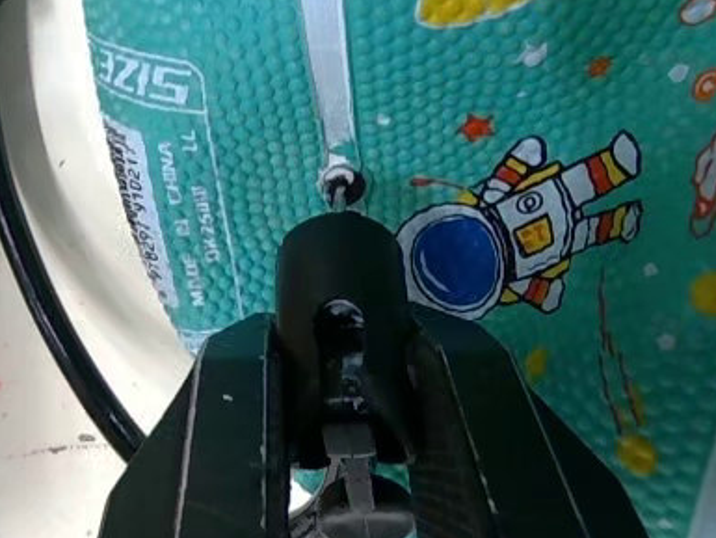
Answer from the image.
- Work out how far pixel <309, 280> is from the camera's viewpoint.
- ~9.6 centimetres
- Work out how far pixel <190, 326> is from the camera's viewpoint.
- ~12.2 centimetres
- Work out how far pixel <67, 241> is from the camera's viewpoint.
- ~17.0 centimetres
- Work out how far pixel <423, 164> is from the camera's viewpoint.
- ~10.6 centimetres
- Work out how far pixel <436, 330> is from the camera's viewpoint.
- ~9.3 centimetres
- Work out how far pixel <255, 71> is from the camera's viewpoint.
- ~10.2 centimetres
